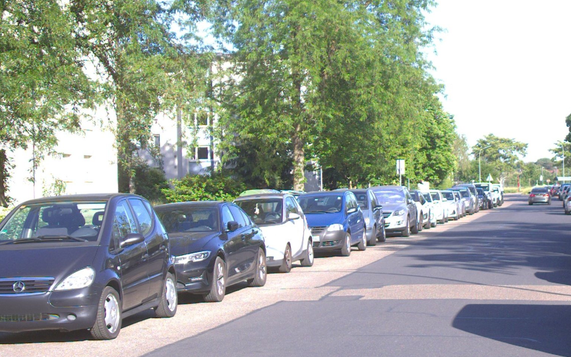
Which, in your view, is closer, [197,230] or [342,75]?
[197,230]

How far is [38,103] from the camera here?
25.5 meters

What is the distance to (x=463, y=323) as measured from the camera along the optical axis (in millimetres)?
14299

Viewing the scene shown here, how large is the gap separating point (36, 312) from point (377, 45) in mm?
51941

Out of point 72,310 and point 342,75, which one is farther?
point 342,75

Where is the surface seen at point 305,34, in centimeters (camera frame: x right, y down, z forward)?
(109, -791, 7080)

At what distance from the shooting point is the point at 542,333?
43.5ft

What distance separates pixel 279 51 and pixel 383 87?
5.88m

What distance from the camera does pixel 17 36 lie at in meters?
28.0

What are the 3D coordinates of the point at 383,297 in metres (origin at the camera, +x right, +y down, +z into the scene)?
(1.37, 1.65, 17.78)

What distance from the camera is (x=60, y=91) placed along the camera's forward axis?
2674 cm

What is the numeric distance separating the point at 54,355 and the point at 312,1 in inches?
2103

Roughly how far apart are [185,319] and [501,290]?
5.27 m

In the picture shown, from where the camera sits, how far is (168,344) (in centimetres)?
1300

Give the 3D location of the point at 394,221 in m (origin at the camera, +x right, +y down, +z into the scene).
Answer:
(3.13, 1.23, 36.83)

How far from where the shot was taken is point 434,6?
70.7 m

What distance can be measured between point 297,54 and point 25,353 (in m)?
56.0

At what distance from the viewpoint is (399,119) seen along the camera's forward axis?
6776 cm

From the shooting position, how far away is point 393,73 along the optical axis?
6344cm

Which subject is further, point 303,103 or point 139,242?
point 303,103

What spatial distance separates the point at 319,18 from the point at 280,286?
44.2 m

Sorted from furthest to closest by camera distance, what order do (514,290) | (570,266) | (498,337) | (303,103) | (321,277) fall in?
(303,103)
(570,266)
(321,277)
(514,290)
(498,337)

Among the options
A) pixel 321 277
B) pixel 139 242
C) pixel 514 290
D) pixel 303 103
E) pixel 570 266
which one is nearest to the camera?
pixel 139 242
